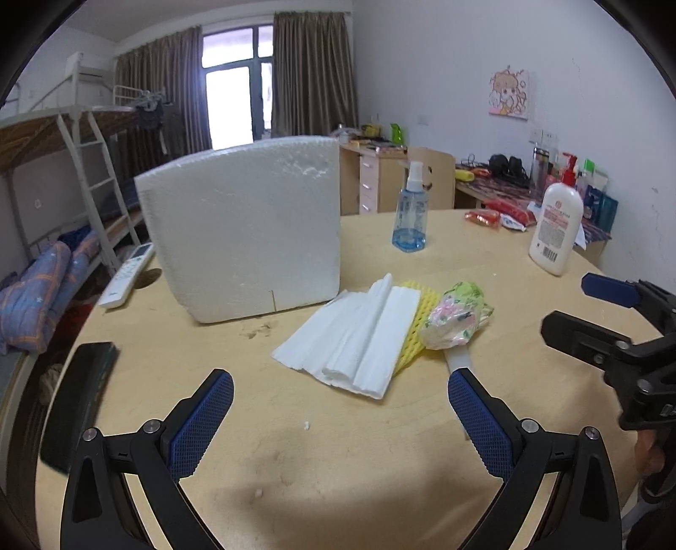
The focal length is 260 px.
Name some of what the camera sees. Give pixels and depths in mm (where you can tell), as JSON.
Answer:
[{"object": "yellow foam net", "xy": [412, 330]}, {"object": "floral plastic bag", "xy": [456, 317], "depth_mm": 186}, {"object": "remote", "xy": [127, 275], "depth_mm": 298}, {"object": "white styrofoam box", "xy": [249, 233], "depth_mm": 204}, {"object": "round wooden table", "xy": [338, 466], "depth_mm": 141}, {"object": "blue spray bottle", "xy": [411, 212], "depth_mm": 333}]

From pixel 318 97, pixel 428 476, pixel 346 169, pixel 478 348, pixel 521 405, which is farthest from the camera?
pixel 318 97

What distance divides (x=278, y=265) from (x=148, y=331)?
6.92 inches

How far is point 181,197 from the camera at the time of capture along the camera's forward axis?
0.547 ft

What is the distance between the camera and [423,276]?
315 mm

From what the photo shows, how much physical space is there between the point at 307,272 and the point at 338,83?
3643 millimetres

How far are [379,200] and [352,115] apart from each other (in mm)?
2179

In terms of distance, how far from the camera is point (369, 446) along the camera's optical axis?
0.15 meters

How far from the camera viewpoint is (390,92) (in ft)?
6.58

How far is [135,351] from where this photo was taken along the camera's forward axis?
210 mm

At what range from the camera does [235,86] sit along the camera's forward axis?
2.44 metres

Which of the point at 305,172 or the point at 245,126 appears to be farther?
the point at 245,126

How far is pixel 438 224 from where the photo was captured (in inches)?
18.01

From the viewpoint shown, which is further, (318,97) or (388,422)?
(318,97)

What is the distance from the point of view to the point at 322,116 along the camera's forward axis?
2.87 m

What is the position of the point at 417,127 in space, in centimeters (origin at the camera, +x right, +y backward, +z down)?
(65.7, -180.5, -140.9)

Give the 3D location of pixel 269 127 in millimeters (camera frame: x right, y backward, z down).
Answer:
(-949, -2909, -2254)

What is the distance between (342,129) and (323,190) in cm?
290.5
